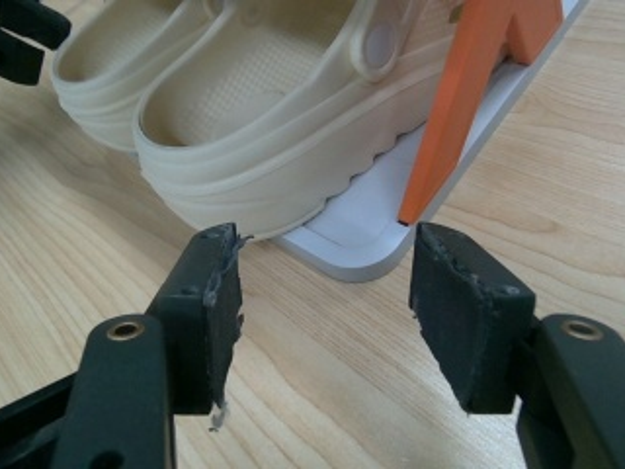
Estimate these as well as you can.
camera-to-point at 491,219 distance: 18 cm
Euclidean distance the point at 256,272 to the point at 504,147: 13 cm
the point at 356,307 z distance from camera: 17 cm
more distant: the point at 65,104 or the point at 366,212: the point at 65,104
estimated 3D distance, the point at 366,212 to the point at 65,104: 17 cm
